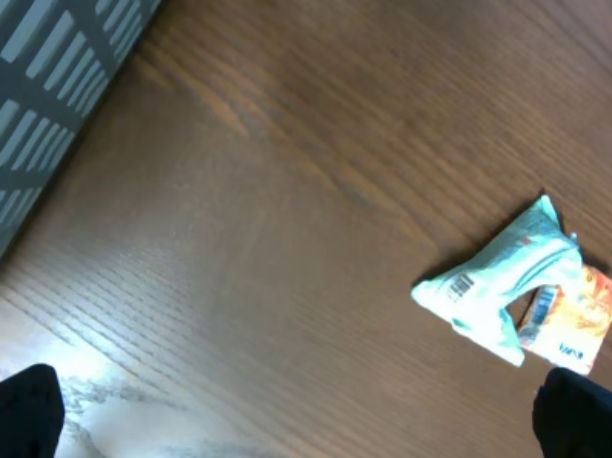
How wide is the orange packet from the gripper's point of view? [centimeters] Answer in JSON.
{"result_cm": 5.6}

